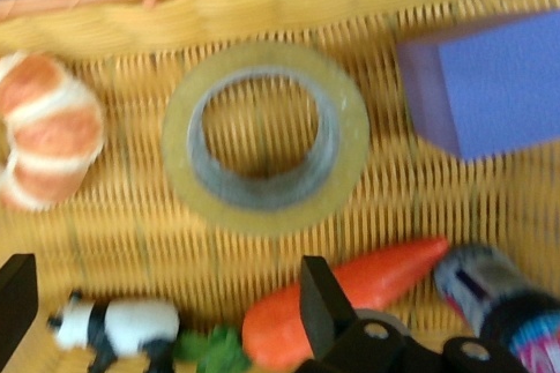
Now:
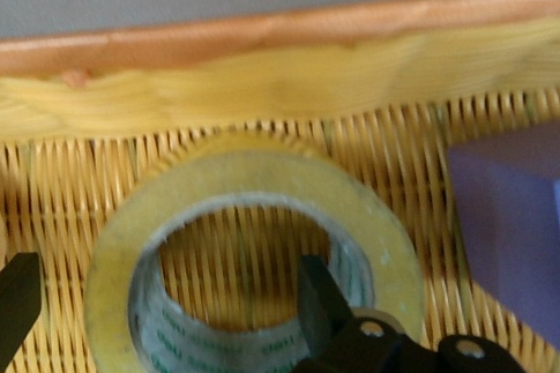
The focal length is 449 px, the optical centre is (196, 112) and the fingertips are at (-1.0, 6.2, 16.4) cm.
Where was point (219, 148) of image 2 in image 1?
[240, 47]
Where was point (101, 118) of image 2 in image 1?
[161, 34]
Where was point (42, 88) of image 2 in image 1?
[128, 11]
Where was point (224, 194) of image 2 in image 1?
[243, 68]
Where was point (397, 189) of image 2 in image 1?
[363, 76]
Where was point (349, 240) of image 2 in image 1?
[321, 93]
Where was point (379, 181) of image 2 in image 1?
[350, 70]
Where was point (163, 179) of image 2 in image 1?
[205, 65]
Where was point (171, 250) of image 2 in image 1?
[210, 122]
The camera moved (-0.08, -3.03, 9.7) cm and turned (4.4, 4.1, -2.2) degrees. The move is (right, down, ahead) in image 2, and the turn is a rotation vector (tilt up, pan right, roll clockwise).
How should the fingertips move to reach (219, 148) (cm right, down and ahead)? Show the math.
Match in image 1: (240, 47)
Lens distortion: small
With the camera's turn undone = (240, 47) rotated by (-4.4, -4.1, 2.2) degrees = (209, 83)
Parallax in y = 83 - 148 = -65 px
Pixels from centre = 83 - 112 = -29 px
Depth = (focal length · move down - pixels from centre · move ahead) / parallax = (449 · (-3.03) - (-29) · 9.7) / (-65) = (-1360.47 - (-281.3)) / (-65) = -1079.17 / (-65) = 16.6 cm
Right of the camera = (x - centre x) · depth / focal length = (219 - 196) · 16.6 / 449 = 0.9 cm
Down from the camera = (y - centre y) · depth / focal length = (148 - 112) · 16.6 / 449 = 1.3 cm
Offset = (right, down, depth) - fingertips = (0.9, 1.3, 16.6) - (-1.0, 6.2, 16.4) = (1.9, -4.9, 0.2) cm
Is that point where the fingertips would close? no
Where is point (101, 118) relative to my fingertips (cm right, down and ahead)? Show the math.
Match in image 1: (161, 34)
Lens distortion: small
With the camera's turn undone = (161, 34) rotated by (-4.4, -4.1, 2.2) degrees = (131, 67)
Parallax in y = 67 - 118 = -51 px
Pixels from centre = 67 - 112 = -45 px
Depth = (focal length · move down - pixels from centre · move ahead) / parallax = (449 · (-3.03) - (-45) · 9.7) / (-51) = (-1360.47 - (-436.5)) / (-51) = -923.97 / (-51) = 18.1 cm
Right of the camera = (x - centre x) · depth / focal length = (101 - 196) · 18.1 / 449 = -3.8 cm
Down from the camera = (y - centre y) · depth / focal length = (118 - 112) · 18.1 / 449 = 0.2 cm
Offset = (right, down, depth) - fingertips = (-3.8, 0.2, 18.1) - (-1.0, 6.2, 16.4) = (-2.8, -6.0, 1.7) cm
Is that point where the fingertips would close? no
